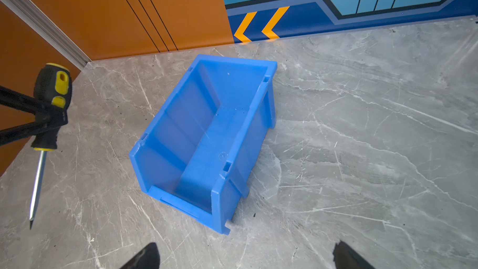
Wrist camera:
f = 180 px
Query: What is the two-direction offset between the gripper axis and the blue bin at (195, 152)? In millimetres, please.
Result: left: 102mm, down: 81mm
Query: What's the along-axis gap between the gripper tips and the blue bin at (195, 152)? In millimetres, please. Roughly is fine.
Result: 263mm
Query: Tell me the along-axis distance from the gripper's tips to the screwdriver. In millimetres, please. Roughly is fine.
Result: 126mm
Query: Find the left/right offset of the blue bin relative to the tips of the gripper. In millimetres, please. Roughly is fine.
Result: left: 102mm
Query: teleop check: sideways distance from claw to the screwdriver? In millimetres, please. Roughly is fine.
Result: left: 191mm
